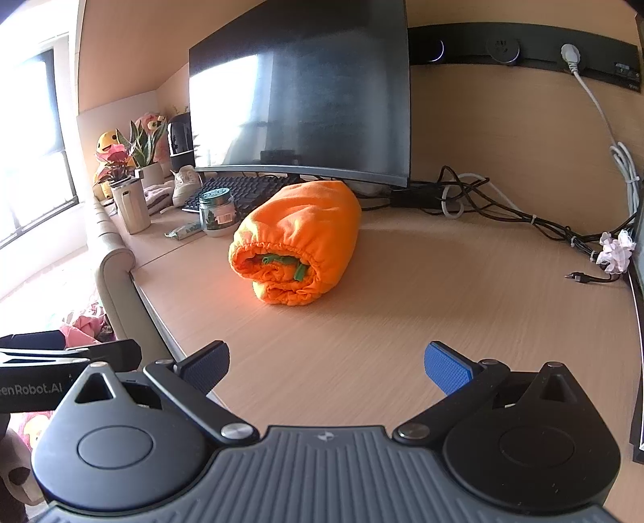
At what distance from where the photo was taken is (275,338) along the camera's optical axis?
0.268m

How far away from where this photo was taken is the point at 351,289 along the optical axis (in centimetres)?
32.4

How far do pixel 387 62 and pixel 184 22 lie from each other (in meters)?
0.687

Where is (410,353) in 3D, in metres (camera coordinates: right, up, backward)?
(0.069, -0.074, -0.233)

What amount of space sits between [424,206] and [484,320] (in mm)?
338

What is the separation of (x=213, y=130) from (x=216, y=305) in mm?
576

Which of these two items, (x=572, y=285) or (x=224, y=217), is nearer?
(x=572, y=285)

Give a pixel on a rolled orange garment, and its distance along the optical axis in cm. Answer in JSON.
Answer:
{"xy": [296, 241], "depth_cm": 27.9}

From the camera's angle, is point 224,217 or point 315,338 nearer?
point 315,338

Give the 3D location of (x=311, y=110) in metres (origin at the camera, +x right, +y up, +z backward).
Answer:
(-0.025, 0.270, -0.481)

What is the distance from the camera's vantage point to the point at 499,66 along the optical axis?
1.294ft

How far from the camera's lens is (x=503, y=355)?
214mm

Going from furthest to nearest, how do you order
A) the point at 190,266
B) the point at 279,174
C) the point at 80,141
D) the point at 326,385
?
1. the point at 80,141
2. the point at 279,174
3. the point at 190,266
4. the point at 326,385

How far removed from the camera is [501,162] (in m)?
0.490

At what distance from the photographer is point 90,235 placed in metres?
0.580

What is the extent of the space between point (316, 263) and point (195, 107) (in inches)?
29.02

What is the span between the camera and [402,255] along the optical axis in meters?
0.379

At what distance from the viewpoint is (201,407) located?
0.197ft
